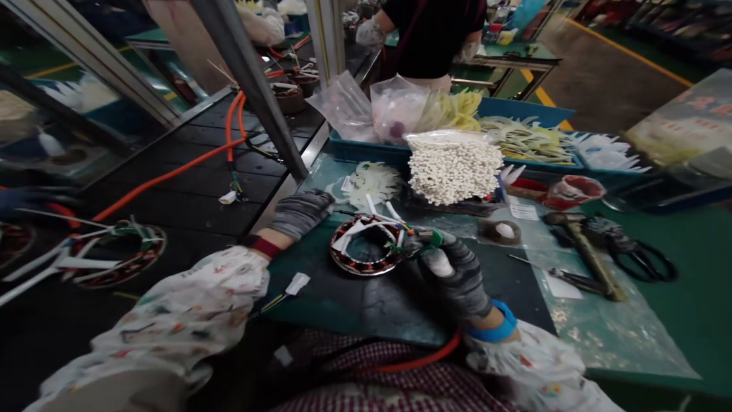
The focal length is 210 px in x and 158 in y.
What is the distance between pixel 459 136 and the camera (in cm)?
35.8

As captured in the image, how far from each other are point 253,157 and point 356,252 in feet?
1.379

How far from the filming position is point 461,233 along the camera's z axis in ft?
1.392

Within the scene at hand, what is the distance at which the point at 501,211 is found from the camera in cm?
45.3

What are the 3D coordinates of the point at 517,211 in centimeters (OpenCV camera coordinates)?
(34.1, 1.6, 46.1)

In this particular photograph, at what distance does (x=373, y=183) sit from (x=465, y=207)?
20.5 centimetres

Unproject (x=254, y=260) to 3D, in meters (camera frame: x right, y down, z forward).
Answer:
(-0.157, 0.101, 0.297)

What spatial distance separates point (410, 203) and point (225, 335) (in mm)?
395

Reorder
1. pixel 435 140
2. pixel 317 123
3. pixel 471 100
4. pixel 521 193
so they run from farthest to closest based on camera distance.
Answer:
pixel 317 123
pixel 521 193
pixel 471 100
pixel 435 140

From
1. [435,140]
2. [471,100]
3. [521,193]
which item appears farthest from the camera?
[521,193]

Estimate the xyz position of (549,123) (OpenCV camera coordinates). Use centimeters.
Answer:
(46.4, -27.6, 49.8)

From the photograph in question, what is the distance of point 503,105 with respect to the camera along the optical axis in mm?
482

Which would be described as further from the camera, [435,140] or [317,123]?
[317,123]

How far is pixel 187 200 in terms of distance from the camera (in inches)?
18.27

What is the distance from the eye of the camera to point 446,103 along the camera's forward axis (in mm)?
392

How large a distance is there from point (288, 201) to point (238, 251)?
0.392 ft

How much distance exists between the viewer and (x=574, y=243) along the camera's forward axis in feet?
1.345

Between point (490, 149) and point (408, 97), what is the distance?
202 mm

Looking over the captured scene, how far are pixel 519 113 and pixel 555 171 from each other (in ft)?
0.684

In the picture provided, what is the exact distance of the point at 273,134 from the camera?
339mm

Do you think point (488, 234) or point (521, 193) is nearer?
point (488, 234)

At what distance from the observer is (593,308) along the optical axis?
35.8 centimetres
